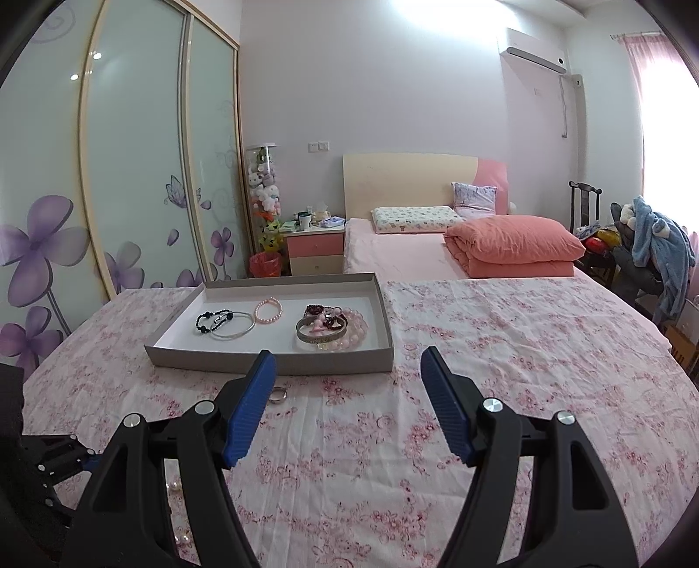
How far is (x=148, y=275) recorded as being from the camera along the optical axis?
1020mm

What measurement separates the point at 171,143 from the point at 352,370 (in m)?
1.56

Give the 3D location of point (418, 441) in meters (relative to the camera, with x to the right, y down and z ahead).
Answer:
(0.060, 0.137, 0.200)

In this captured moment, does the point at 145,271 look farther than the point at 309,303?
Yes

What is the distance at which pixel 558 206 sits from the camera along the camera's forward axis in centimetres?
212.3

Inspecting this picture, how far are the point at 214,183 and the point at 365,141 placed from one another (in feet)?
4.01

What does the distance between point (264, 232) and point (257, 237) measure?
0.09 metres

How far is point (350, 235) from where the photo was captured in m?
1.82

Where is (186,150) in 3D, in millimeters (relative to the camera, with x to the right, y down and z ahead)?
(-944, -778, 1218)

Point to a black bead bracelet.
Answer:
[210, 321]

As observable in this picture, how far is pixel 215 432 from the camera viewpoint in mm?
65

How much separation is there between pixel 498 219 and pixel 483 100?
58.34 inches

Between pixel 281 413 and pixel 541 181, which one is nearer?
pixel 281 413

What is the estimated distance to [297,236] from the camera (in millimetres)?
1972

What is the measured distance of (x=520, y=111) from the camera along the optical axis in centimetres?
176.7

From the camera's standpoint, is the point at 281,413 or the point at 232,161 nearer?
the point at 281,413

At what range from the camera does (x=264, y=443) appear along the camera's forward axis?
7.97 inches

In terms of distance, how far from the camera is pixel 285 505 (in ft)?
0.49
